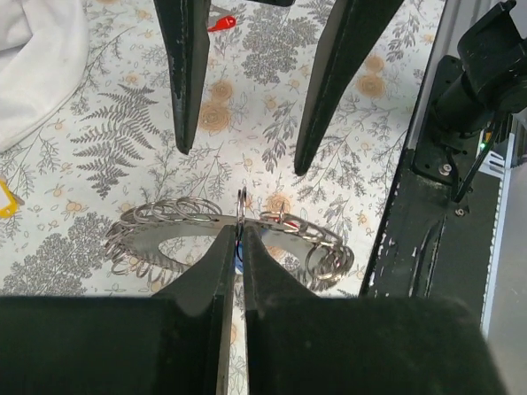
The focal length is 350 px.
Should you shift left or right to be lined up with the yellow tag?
Left
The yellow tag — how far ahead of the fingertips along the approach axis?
Approximately 15.1 centimeters
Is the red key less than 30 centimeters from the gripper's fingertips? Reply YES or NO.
NO
